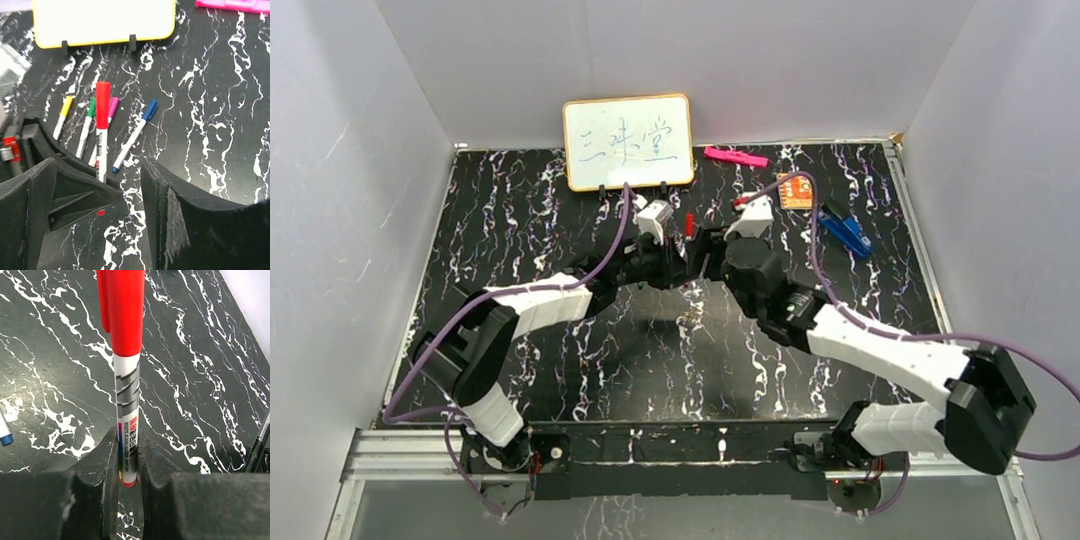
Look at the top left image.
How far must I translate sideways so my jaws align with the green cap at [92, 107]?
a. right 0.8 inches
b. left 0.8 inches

b

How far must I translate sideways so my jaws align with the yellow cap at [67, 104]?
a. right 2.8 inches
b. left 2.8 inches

b

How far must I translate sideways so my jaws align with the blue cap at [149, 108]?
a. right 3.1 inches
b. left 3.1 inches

a

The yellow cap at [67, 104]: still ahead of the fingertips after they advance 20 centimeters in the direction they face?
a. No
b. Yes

b

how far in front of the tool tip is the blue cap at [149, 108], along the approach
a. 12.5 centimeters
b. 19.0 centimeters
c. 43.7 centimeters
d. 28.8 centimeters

b

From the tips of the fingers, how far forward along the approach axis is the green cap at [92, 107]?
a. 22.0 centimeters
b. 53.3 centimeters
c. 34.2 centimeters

a

